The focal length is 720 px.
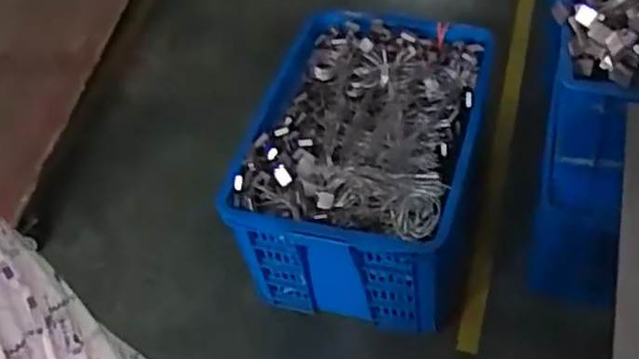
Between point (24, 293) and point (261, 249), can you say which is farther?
point (261, 249)

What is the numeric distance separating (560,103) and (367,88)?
621 millimetres

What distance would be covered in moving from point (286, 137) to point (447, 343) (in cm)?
55.8

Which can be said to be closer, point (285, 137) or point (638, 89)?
point (638, 89)

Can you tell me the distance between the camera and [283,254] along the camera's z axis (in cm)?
143.5

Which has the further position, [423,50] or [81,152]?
[81,152]

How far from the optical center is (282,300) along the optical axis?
160.5cm

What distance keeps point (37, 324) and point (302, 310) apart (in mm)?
1409

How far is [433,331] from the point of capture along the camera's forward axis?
1.576 m

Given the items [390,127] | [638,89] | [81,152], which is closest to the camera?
[638,89]

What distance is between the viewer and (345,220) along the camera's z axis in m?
1.353

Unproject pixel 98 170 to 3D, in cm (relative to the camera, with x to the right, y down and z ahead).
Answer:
(-56.6, -2.4, 192.5)

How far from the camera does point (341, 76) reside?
1.655 meters

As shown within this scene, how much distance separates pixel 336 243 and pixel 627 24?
61.2 centimetres

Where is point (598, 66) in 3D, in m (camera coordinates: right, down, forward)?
(0.422, -0.171, 1.057)

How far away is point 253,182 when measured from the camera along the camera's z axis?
1423 mm

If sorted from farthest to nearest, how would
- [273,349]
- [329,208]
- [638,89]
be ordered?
1. [273,349]
2. [329,208]
3. [638,89]

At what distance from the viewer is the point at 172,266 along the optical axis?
71.43 inches

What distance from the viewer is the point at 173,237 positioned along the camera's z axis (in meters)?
1.831

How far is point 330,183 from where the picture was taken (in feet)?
4.614

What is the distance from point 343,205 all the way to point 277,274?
24.0 cm

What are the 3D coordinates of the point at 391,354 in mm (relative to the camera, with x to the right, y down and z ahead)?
(161, 389, 1588)

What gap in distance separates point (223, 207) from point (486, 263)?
548mm
